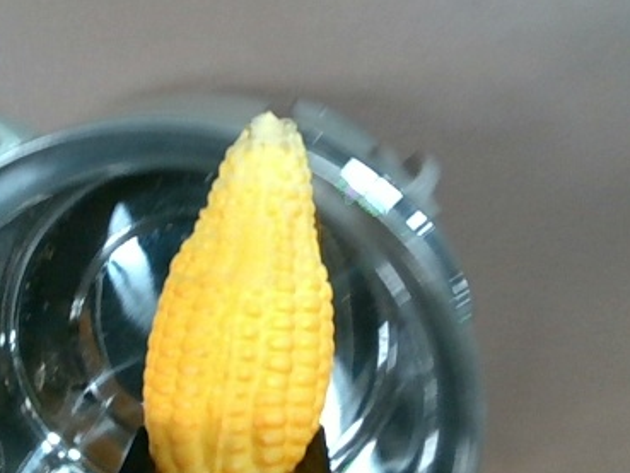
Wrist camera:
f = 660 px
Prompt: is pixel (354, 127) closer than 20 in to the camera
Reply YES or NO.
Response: YES

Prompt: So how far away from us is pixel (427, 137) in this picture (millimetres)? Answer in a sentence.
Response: Pixel (427, 137) has a depth from the camera of 359 mm.

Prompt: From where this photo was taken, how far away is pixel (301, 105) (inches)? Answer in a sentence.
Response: Pixel (301, 105) sits 13.9 in from the camera.

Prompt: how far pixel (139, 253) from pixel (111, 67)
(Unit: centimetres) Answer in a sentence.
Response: A string stretched from pixel (139, 253) to pixel (111, 67) would measure 10.2 cm.

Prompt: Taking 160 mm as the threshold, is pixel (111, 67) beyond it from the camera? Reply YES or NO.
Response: YES

